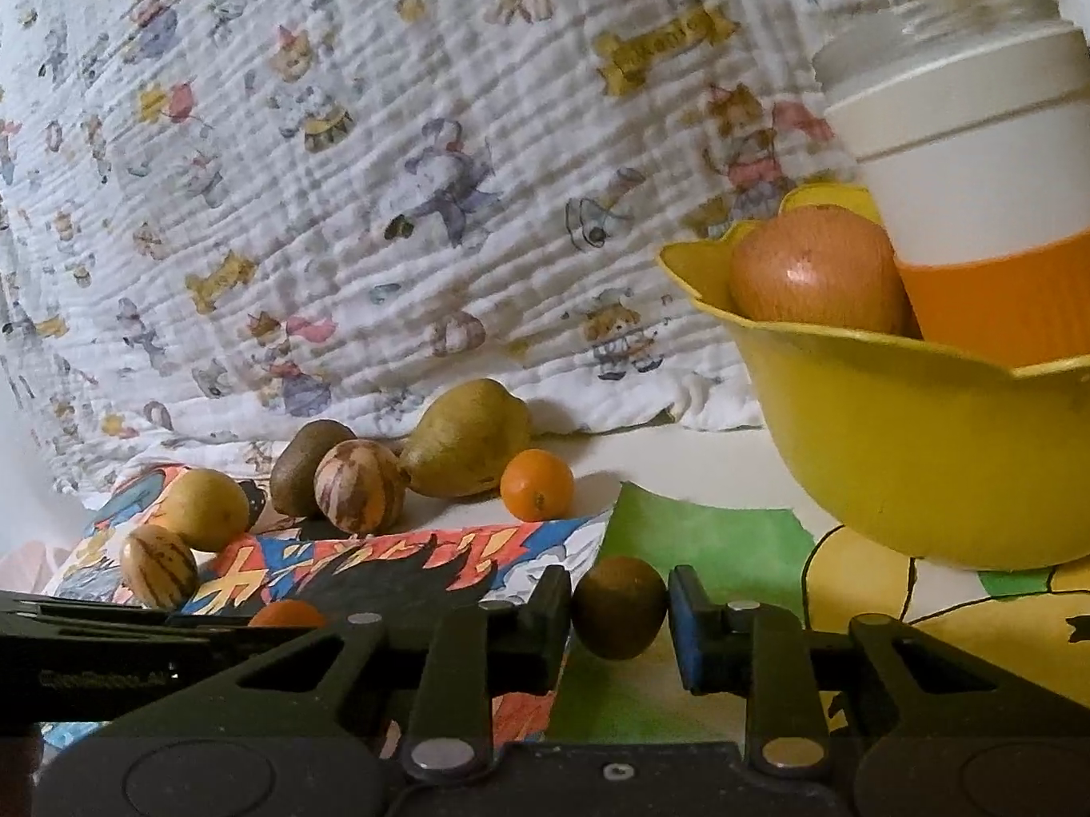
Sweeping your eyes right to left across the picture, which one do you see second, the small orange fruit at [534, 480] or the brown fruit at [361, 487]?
the brown fruit
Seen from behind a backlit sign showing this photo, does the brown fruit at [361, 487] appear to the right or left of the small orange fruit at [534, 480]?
right
